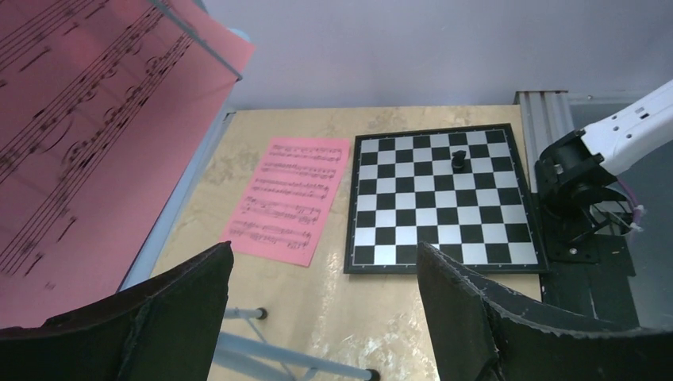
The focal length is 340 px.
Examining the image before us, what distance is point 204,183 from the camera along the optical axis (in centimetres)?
79.2

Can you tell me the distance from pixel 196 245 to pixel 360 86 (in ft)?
1.67

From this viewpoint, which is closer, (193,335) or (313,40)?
(193,335)

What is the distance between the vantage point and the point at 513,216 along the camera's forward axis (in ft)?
1.85

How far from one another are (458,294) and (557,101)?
0.77 m

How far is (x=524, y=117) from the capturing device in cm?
70.3

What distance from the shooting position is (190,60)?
0.21 m

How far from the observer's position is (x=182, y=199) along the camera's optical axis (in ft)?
2.55

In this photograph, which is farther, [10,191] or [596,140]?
[596,140]

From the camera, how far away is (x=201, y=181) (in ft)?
2.62

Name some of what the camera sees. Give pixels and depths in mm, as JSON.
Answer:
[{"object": "board", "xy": [444, 198], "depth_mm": 612}, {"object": "printed page", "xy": [87, 135], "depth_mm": 151}]

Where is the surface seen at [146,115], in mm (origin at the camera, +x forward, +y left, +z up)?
(178, 103, 41)

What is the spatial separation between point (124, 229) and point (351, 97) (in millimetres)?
744

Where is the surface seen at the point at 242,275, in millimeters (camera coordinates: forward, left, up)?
(632, 184, -151)

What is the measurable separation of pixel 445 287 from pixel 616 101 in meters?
0.80

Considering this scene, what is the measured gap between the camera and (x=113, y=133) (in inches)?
6.36

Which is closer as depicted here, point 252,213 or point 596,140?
point 596,140

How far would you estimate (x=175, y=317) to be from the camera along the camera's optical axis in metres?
0.10
